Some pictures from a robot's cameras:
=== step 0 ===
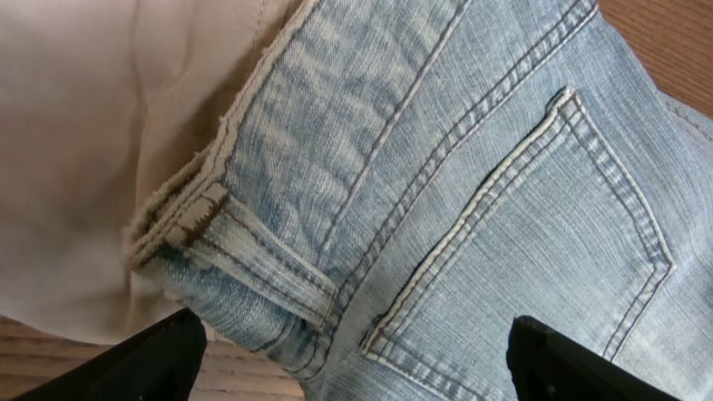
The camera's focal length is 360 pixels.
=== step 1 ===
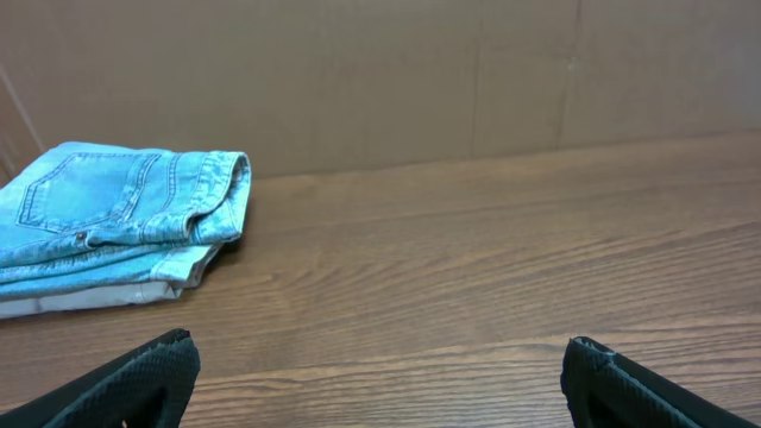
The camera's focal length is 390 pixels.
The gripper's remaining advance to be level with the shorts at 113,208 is 301 millimeters.
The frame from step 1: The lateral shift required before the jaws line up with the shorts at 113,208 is 289 millimeters to the left.
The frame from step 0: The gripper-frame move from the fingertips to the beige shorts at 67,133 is 73 millimeters to the left, 48 millimeters up and 19 millimeters forward.
